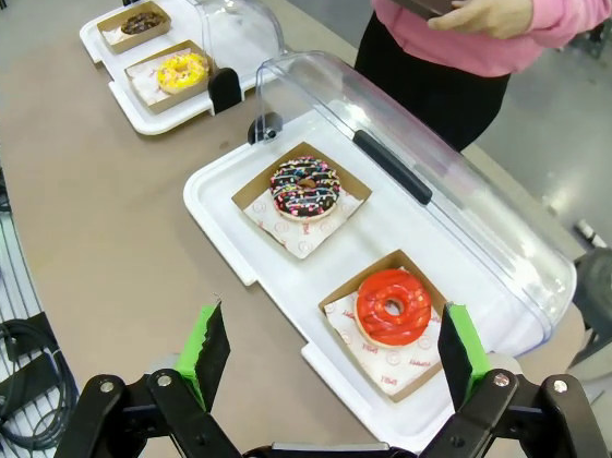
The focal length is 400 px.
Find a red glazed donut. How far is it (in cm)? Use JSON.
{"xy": [395, 286], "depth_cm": 45.1}
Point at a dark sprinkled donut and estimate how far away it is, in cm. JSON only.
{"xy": [306, 185], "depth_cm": 53.1}
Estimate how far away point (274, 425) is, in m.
0.391
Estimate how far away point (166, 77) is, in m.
0.623
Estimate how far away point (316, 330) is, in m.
0.448
